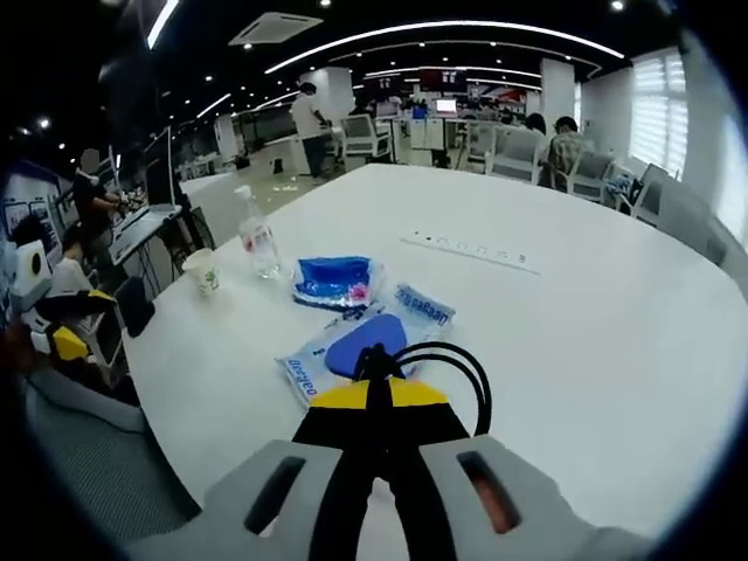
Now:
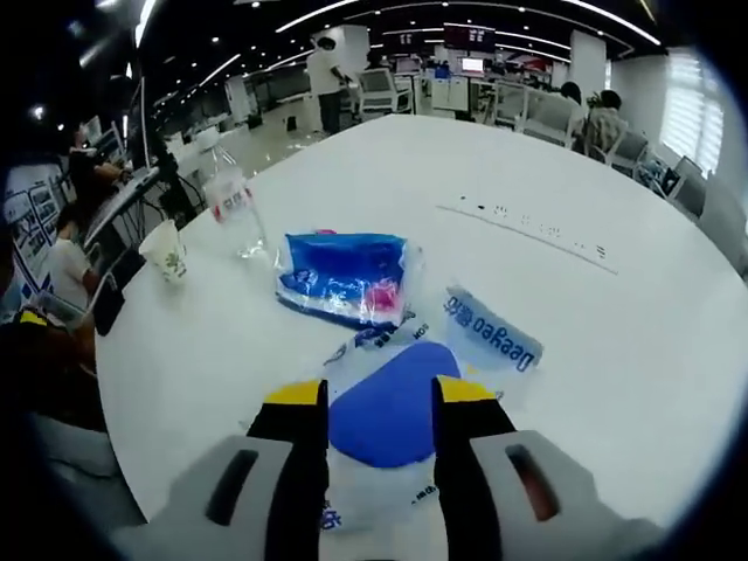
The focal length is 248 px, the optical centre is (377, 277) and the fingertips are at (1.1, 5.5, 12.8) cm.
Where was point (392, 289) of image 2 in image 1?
[364, 287]
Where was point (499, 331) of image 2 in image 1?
[425, 304]
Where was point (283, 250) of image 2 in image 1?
[296, 269]
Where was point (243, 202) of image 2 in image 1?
[267, 238]
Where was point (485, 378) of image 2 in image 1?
[419, 330]
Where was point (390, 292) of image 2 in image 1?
[364, 289]
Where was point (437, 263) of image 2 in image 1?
[395, 273]
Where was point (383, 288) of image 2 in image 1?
[359, 287]
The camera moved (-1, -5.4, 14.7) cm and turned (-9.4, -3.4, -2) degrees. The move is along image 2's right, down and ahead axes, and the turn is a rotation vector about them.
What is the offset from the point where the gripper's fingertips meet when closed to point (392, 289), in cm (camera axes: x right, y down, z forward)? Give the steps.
Same point in image 1: (364, 287)
Lens distortion: small
Without the rotation = (364, 287) rotated by (9.4, 3.4, 2) degrees = (379, 246)
Shift in y = 246 − 289 = -43 px
Pixels from centre = 246 − 277 = -31 px
Depth = (focal length × move down − pixels from centre × move ahead) ÷ shift = (248 × (-5.4) − (-31) × 14.7) ÷ (-43) = (-1339.2 − (-455.7)) ÷ (-43) = -883.5 ÷ (-43) = 20.5 cm
Right of the camera = (x − centre x) × depth ÷ focal length = (392 − 377) × 20.5 ÷ 248 = 1.2 cm
Down from the camera = (y − centre y) × depth ÷ focal length = (289 − 277) × 20.5 ÷ 248 = 1.0 cm
Offset = (right, down, depth) − fingertips = (1.2, 1.0, 20.5) − (1.1, 5.5, 12.8) = (0.1, -4.5, 7.7) cm
Between the fingers? no
